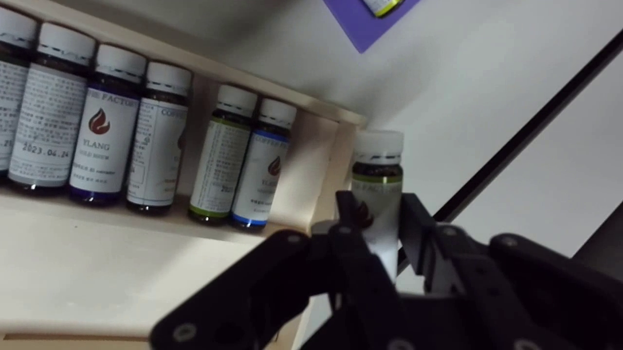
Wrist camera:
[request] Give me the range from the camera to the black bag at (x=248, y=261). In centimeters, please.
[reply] Not in the image
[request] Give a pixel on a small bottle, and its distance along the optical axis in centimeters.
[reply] (x=382, y=146), 16.7 centimetres
